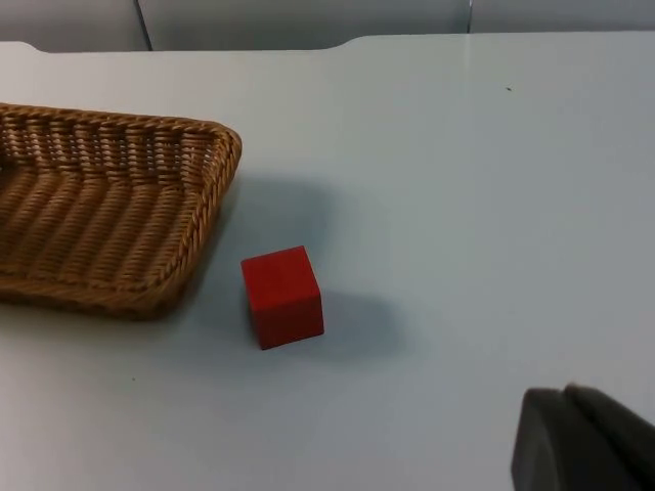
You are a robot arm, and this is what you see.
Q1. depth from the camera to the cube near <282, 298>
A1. 43.6 centimetres

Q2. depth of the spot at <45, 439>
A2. 42.9 centimetres

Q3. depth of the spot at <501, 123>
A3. 63.9 centimetres

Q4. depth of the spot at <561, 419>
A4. 10.3 centimetres

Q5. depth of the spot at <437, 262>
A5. 51.8 centimetres

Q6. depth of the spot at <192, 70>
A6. 73.5 centimetres

